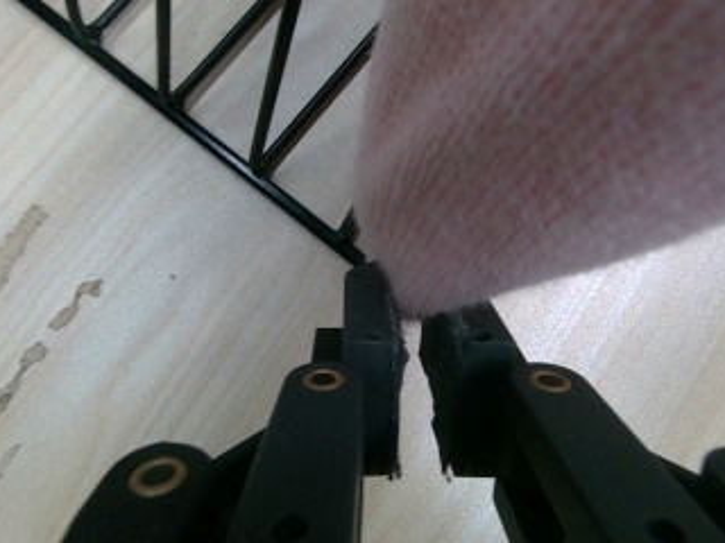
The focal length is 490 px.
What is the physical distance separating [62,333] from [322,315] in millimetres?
74

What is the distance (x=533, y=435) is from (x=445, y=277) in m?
0.026

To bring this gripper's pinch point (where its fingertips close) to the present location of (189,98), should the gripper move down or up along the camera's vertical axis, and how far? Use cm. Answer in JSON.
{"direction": "up", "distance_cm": 5.9}

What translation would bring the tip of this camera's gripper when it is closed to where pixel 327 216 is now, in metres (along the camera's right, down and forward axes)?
(-0.020, -0.024, 0.031)

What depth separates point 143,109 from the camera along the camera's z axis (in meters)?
0.145

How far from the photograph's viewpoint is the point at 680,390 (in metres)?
0.145

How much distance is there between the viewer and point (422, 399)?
5.38 inches

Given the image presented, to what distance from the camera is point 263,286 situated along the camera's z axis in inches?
5.59

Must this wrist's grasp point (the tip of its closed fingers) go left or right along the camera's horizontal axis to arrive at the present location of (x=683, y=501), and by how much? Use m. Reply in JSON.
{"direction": "right", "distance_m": 0.023}

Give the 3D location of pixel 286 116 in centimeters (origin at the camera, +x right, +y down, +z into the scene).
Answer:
(-2.3, -4.6, 14.7)

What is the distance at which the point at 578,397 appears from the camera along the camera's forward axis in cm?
6.9

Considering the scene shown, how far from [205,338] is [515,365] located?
9.3 centimetres

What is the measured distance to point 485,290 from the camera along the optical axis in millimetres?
72

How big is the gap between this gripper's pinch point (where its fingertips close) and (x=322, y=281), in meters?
0.037

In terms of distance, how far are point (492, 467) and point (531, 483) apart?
0.014m

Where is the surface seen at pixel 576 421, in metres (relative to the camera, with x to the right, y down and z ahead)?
(0.028, 0.019, 0.063)

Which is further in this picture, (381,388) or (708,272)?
(708,272)

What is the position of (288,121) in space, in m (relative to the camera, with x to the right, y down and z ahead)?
(-0.022, -0.045, 0.147)

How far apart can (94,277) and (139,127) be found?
4.6 cm

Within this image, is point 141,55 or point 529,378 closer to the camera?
point 529,378

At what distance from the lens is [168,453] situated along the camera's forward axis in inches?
2.37

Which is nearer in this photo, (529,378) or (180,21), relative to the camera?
(529,378)

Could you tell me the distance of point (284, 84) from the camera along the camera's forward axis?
0.485ft

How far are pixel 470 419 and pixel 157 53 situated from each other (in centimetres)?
13.4

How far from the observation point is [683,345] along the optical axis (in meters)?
0.147
